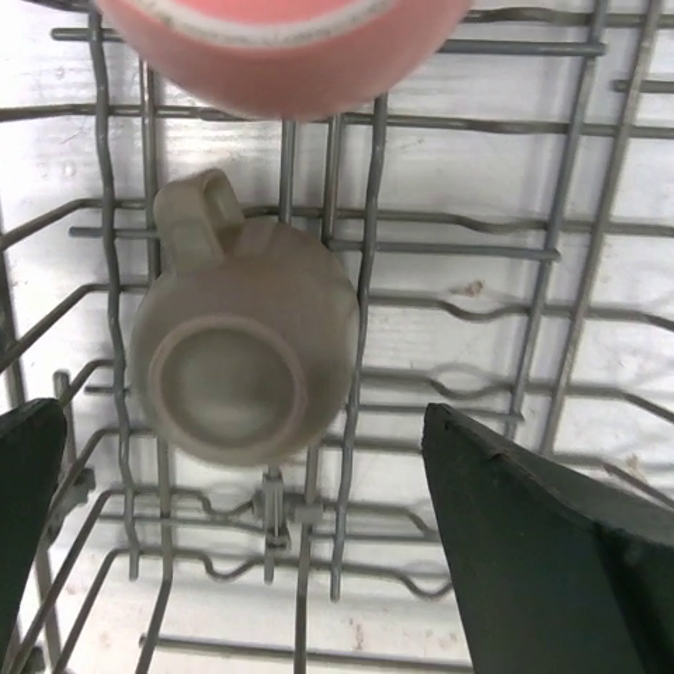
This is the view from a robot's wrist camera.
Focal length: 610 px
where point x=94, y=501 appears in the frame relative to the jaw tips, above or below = below
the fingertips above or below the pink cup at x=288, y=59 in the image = below
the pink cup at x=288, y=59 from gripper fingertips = 88mm
